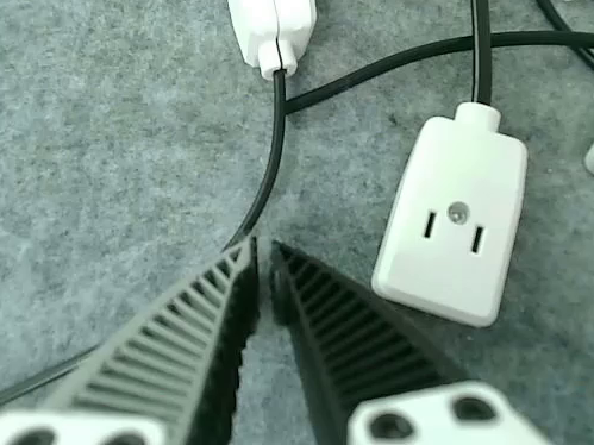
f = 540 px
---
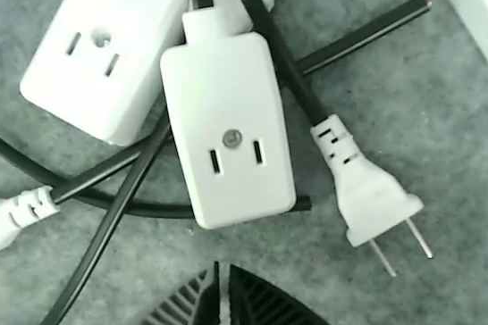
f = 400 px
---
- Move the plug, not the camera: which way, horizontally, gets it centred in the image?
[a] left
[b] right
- a
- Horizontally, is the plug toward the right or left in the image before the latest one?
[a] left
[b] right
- b
